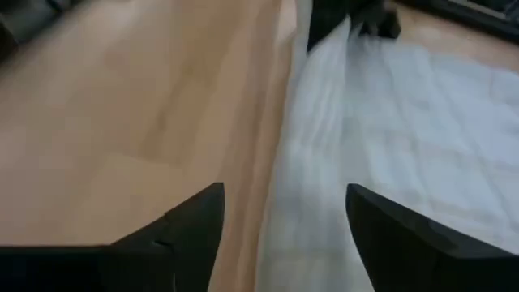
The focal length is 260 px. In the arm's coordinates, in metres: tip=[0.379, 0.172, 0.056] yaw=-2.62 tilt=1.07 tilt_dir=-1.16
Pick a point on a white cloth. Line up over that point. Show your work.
White cloth: pixel (401, 120)
Spot straight below the gripper: (258, 246)
Error right in the image ≈ 0.143 m
Error up in the image ≈ 0.132 m
Image right, in the arm's axes = (cos(yaw), sin(yaw)) = (cos(-2.62), sin(-2.62)) = (-0.867, -0.498)
Image up, in the arm's axes = (-sin(yaw), cos(yaw)) = (0.498, -0.867)
Move = error right * image right + error up * image up = 0.143 * (-0.867, -0.498) + 0.132 * (0.498, -0.867) = (-0.058, -0.186) m
New position = tip + move = (0.379, 0.172) + (-0.058, -0.186) = (0.321, -0.014) m
Length of the move = sqrt((-0.058)^2 + (-0.186)^2) = 0.195 m
Lined up to begin with (within 0.02 m)? 0.195 >= 0.02, so no
